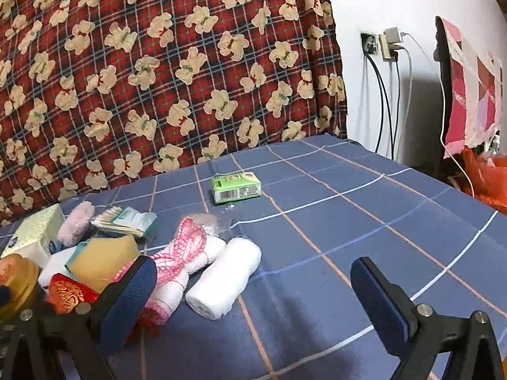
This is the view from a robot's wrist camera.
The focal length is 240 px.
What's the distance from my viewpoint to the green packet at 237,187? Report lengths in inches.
13 inches
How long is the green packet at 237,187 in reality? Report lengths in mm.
70 millimeters
